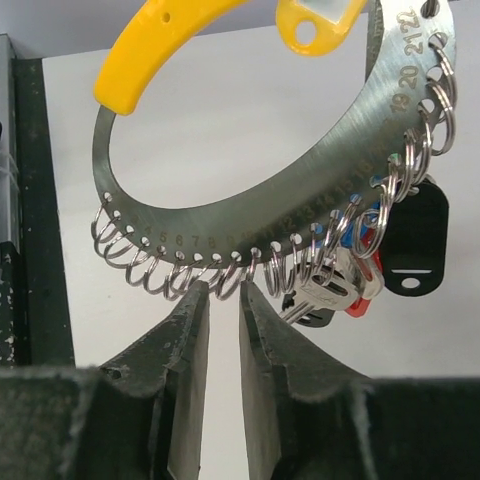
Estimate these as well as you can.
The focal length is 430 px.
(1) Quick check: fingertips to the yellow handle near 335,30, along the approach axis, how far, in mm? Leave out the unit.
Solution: 36
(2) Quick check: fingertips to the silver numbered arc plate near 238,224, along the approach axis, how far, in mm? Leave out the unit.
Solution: 8
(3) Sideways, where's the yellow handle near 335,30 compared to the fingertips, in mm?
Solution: right: 31
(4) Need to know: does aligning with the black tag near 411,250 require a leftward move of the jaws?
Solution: No
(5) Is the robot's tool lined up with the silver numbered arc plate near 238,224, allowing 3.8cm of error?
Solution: Yes
